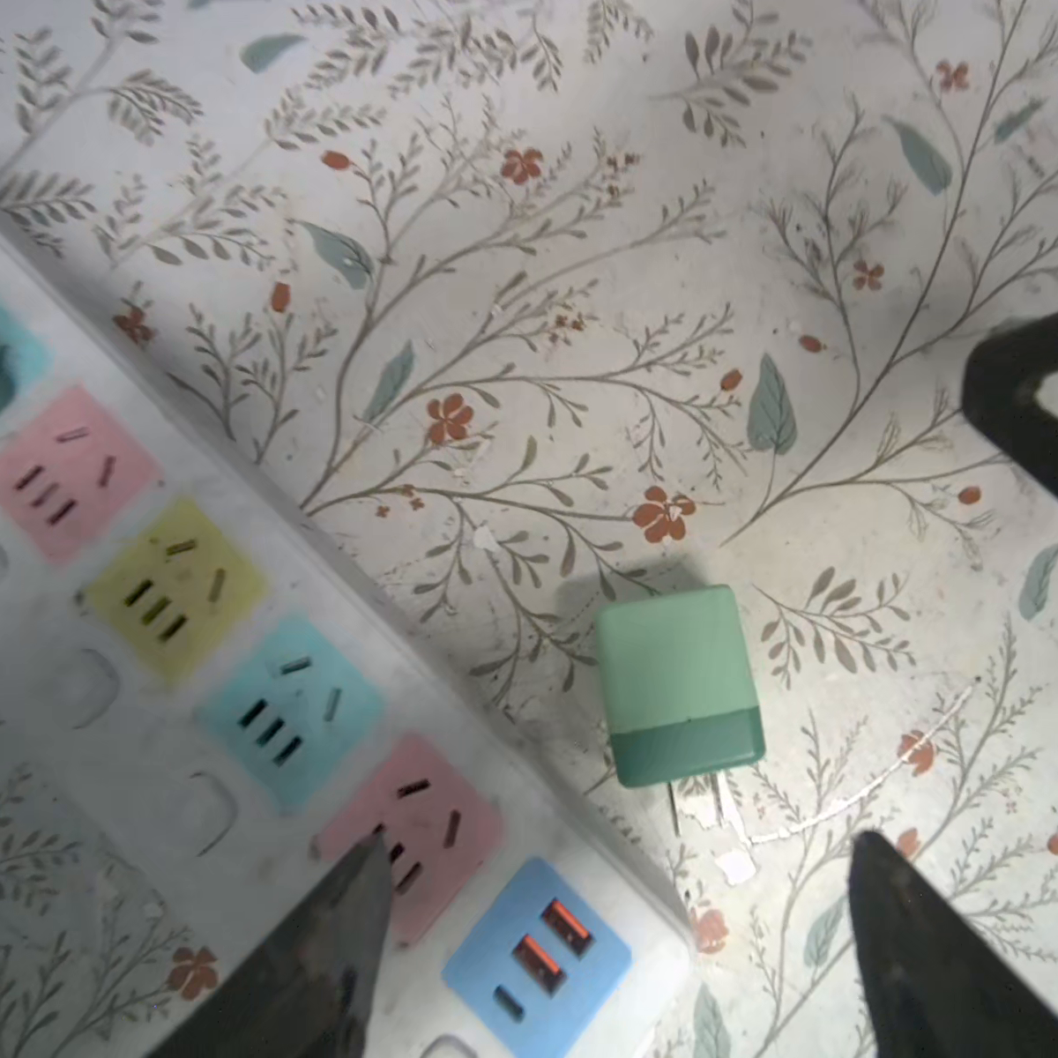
<question>A horizontal scan of the image sees the green plug before the power strip. At which edge, right or left, does the scan finish?
A. right
B. left</question>
<answer>B. left</answer>
<question>Suppose a robot labels objects in order along a horizontal pass, and the power strip gets a later label than the green plug. Did it start at the left or right?
A. left
B. right</question>
<answer>B. right</answer>
